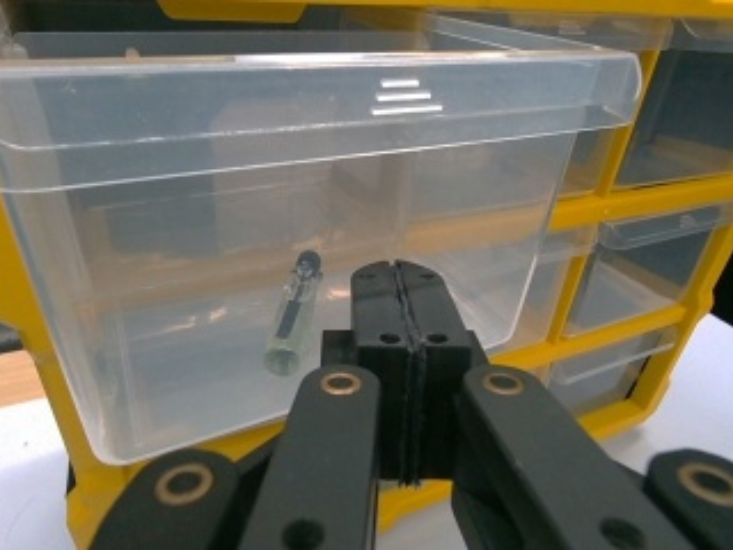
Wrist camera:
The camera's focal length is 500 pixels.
Please compute the straight-line distance between the surface at x=679, y=44 and the surface at x=548, y=324. No need to be exact.
6 in
How far away does the surface at x=617, y=193 sit from the point where this was shot? No need to be exact.
10 in
What's the camera's distance to the surface at x=653, y=136? No need to be exact.
10 in
Along the viewing direction, how far away is the surface at x=679, y=44? No need to be exact.
8 in
